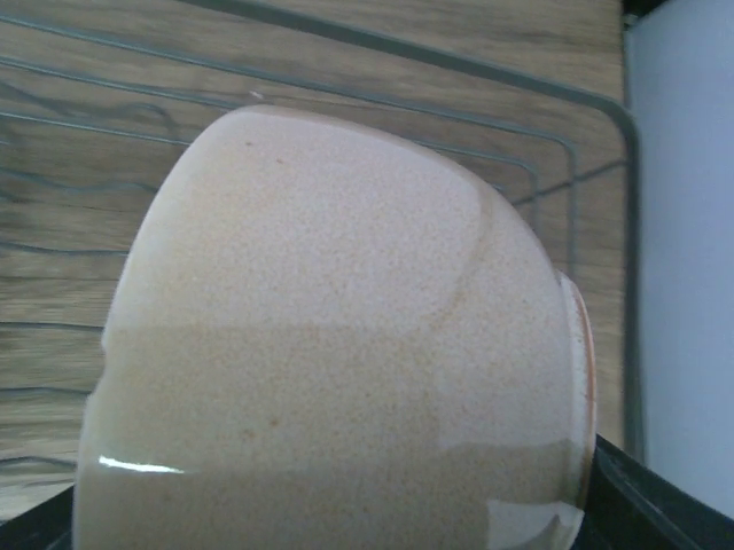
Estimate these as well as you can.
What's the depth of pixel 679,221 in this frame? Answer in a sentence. From the viewpoint of this photo, pixel 679,221 is 38.9 centimetres away.
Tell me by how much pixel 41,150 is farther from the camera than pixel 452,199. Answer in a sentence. The extra depth of pixel 41,150 over pixel 452,199 is 17.8 centimetres.
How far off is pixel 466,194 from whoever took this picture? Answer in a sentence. From the viewpoint of this photo, pixel 466,194 is 7.6 centimetres away.
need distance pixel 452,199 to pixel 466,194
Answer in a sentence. The distance from pixel 452,199 to pixel 466,194 is 0.3 centimetres.
